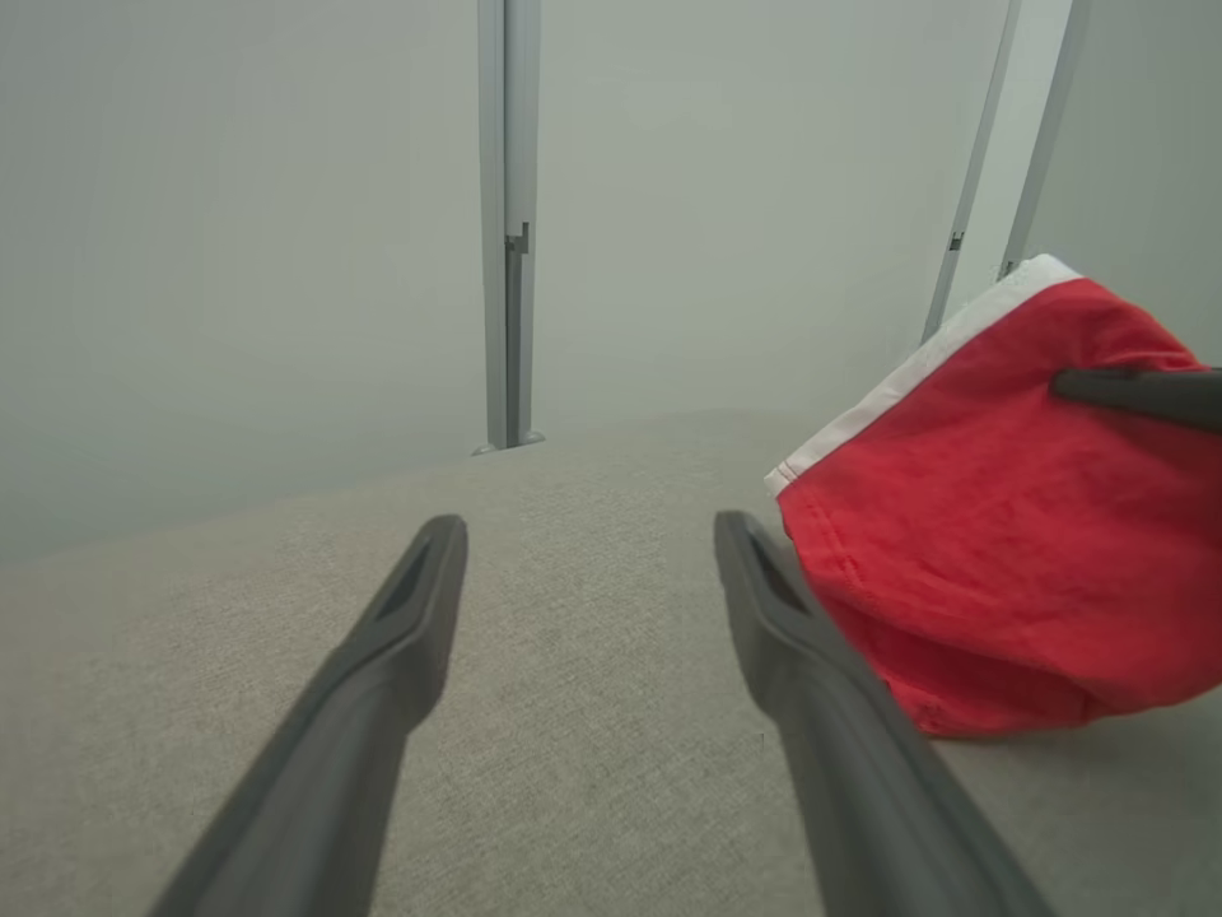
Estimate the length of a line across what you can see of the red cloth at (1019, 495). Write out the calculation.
Real size ≈ 14.4 cm
Edges: (932, 372), (1166, 703)
Size in the image = sqrt((1166 - 932)^2 + (703 - 372)^2) = 405 px
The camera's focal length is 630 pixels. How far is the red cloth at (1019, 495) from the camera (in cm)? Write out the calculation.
Depth = focal length * real size / size in the image = 630 * 14.4 / 405 = 22.4 cm
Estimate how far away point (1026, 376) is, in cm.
24.3
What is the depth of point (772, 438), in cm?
50.2
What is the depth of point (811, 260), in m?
0.989
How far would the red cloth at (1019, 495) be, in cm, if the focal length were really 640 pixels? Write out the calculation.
Depth = focal length * real size / size in the image = 640 * 14.4 / 405 = 22.8 cm
